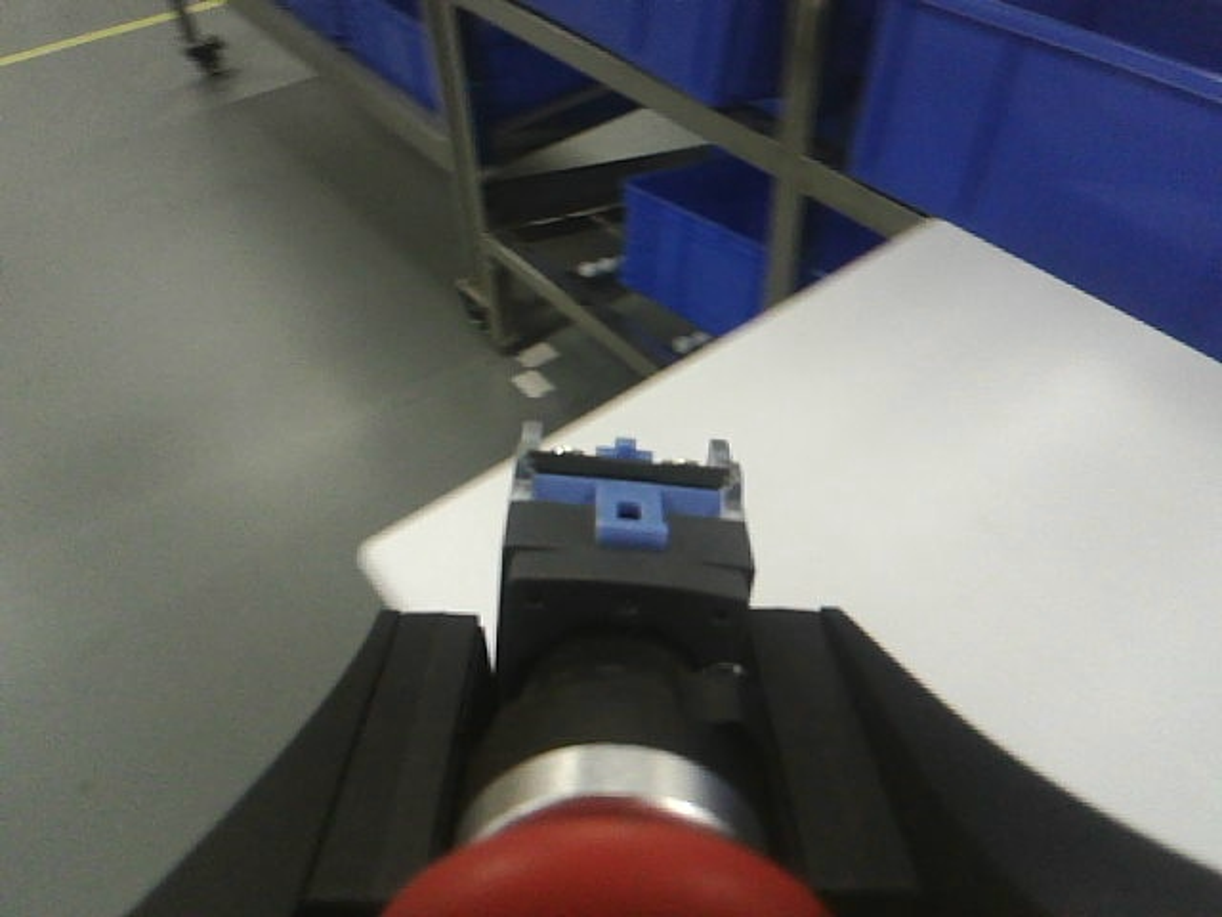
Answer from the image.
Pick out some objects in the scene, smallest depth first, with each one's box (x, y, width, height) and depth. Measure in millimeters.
blue plastic bin: [852, 0, 370, 357], 692 mm
blue plastic bin: [621, 159, 261, 175], 1349 mm
blue plastic bin: [346, 0, 244, 122], 1545 mm
metal shelf rack: [229, 0, 693, 374], 1597 mm

